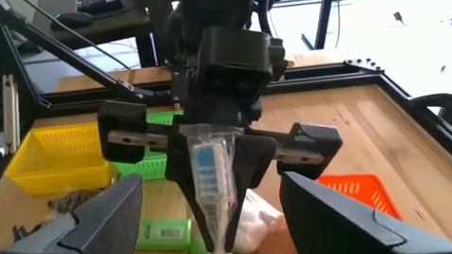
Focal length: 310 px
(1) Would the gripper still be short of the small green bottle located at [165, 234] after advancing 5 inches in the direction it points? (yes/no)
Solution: Yes
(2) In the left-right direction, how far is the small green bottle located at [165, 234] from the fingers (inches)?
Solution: 1.5 inches left
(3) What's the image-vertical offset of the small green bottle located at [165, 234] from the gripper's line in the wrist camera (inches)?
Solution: 7.7 inches down
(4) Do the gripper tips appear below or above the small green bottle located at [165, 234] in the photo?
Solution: Above
